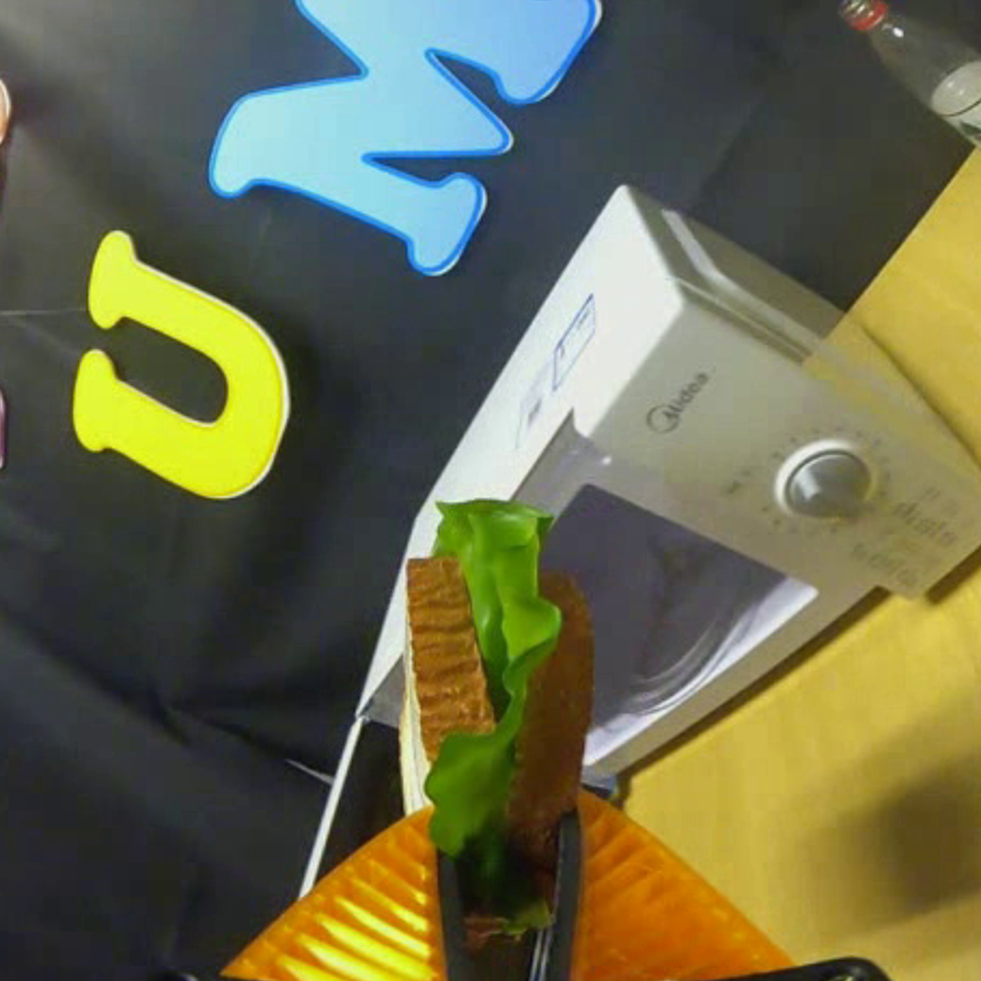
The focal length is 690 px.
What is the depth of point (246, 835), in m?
0.948
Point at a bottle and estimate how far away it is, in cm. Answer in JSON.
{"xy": [956, 83], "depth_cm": 26.6}
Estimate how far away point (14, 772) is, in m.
0.985
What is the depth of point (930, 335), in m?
0.429
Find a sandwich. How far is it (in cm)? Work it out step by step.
Location: (505, 632)
Edge pixels: (404, 722), (587, 727)
Apparent span = sqrt((587 - 404)^2 + (727 - 722)^2) = 183 px
True span ≈ 3.6 cm
Depth = focal length * true span / apparent span = 690 * 3.6 / 183 = 13.6 cm
